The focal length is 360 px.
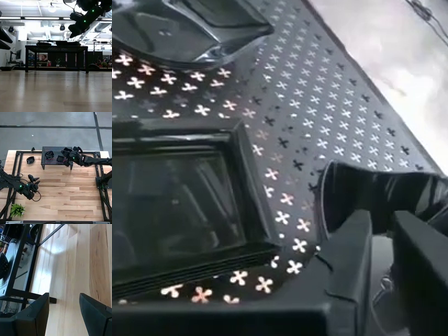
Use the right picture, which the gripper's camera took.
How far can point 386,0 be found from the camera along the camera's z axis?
8.368ft

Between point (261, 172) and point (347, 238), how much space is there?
10.9 cm

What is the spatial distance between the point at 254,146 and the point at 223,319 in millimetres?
161

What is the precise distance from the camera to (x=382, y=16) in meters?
2.39

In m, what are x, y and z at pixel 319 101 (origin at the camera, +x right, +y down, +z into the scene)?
(0.026, -0.043, 0.235)

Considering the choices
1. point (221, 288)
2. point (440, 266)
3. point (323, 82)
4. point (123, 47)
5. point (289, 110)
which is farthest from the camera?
point (323, 82)

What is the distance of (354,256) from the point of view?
0.07 meters

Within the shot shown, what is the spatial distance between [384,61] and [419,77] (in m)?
0.25

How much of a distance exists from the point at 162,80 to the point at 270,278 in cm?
11.7

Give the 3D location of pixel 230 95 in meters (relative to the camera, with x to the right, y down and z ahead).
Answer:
(-0.027, -0.041, 0.212)

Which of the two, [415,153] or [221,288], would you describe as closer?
[221,288]

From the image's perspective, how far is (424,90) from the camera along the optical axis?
6.666 ft

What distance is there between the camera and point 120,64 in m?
0.20

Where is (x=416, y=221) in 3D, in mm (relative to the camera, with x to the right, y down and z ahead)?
(36, 14, 91)

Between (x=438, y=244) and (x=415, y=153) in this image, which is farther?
(x=415, y=153)

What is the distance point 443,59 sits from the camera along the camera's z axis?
91.92 inches

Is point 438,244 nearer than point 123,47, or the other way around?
point 438,244

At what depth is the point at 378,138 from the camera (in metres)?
0.23

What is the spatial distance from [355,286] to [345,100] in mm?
196

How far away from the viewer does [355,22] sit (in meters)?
2.22

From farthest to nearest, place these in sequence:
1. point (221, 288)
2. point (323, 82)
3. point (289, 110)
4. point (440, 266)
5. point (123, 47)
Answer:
point (323, 82) > point (289, 110) > point (123, 47) > point (221, 288) > point (440, 266)

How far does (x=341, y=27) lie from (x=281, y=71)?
2084mm

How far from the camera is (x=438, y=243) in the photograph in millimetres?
76
